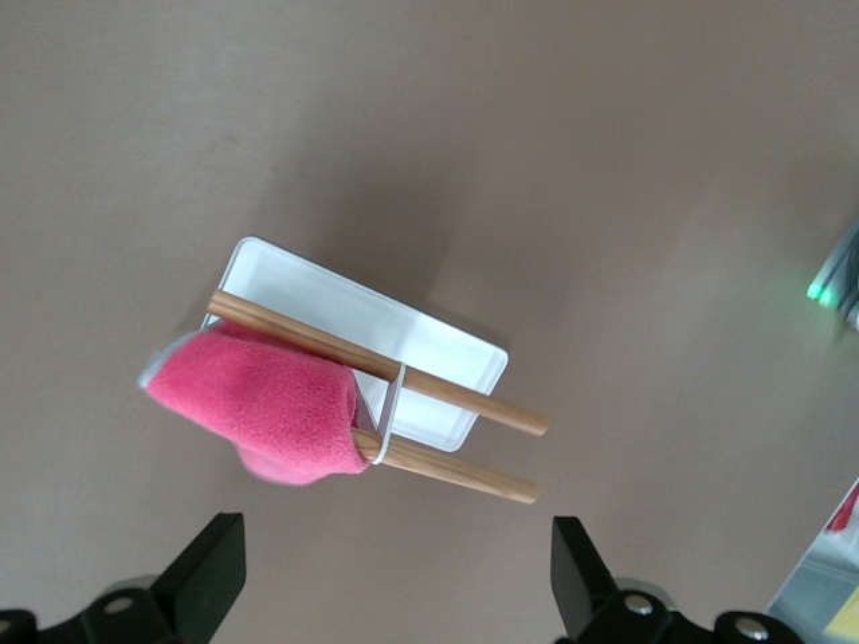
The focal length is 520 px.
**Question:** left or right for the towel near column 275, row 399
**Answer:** Left.

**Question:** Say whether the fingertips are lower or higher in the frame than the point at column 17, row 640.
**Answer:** Higher.

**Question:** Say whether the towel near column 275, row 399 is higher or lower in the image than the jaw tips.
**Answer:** Higher.

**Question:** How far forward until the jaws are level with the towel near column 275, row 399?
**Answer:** Roughly 10.8 cm.

